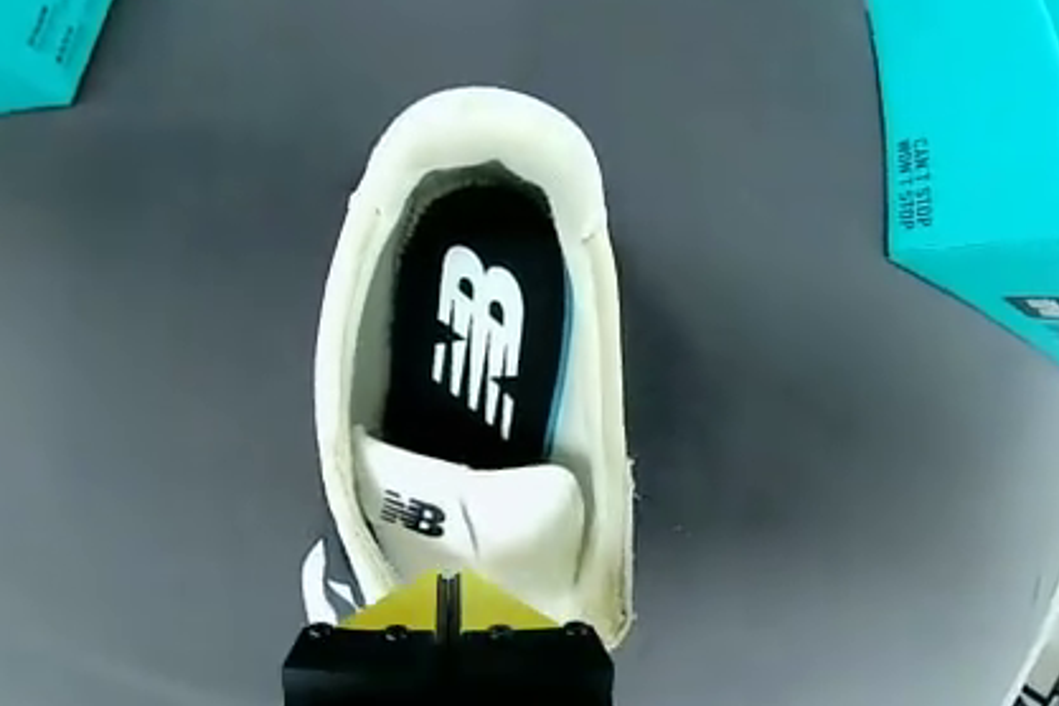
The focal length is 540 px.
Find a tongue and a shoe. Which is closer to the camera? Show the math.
Tongue: at (509, 526), depth ≈ 11.7 cm
Shoe: at (471, 392), depth ≈ 17.0 cm
Depths: 11.7 < 17.0
Closer: tongue
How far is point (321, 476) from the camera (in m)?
0.214
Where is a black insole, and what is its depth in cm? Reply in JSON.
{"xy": [481, 311], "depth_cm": 16.4}
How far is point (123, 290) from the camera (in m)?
0.199
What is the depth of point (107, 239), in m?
0.196
